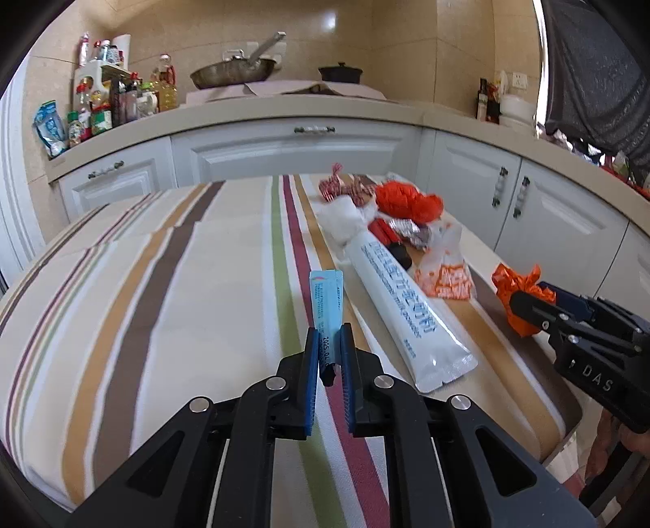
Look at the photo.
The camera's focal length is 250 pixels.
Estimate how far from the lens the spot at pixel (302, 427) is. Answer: roughly 2.5 inches
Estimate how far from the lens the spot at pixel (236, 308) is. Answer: roughly 6.8 inches
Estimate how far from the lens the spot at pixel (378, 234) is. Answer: roughly 9.1 inches
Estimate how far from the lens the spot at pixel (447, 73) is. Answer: roughly 27.0 inches
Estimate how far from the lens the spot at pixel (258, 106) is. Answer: roughly 20.1 inches
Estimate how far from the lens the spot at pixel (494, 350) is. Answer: roughly 5.6 inches
